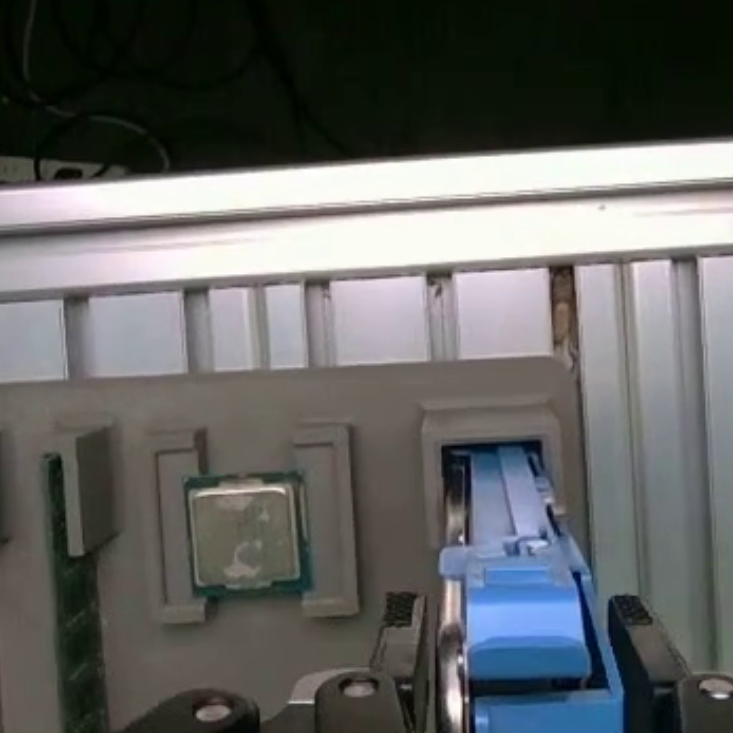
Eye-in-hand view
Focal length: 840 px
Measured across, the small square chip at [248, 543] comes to 1.4 in.
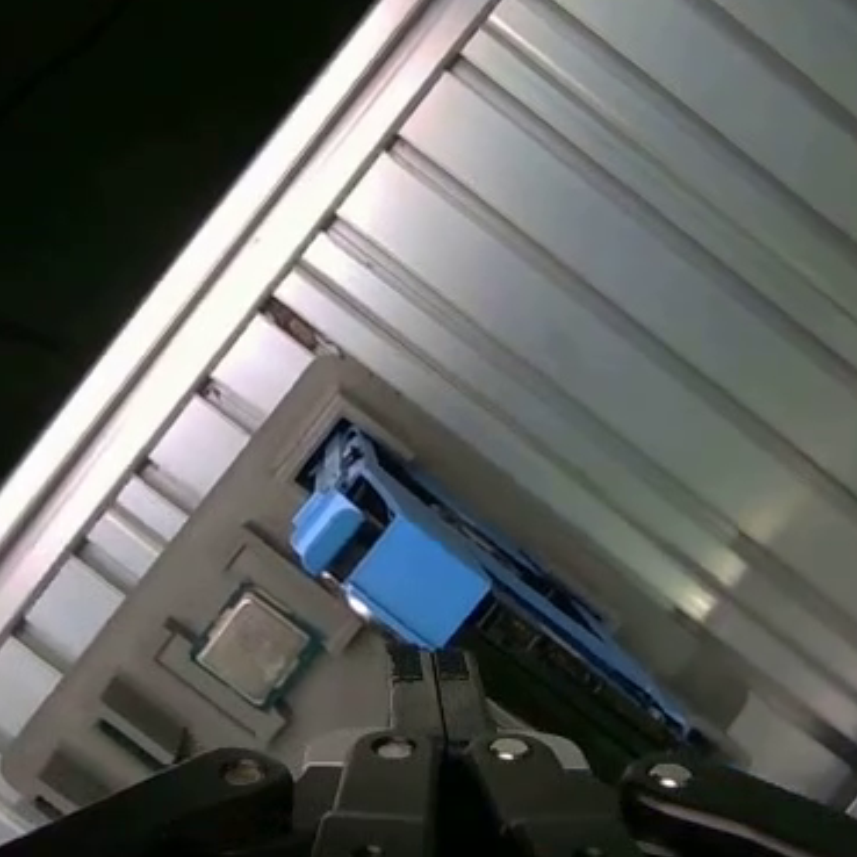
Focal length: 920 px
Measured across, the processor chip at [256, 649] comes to 1.4 in.
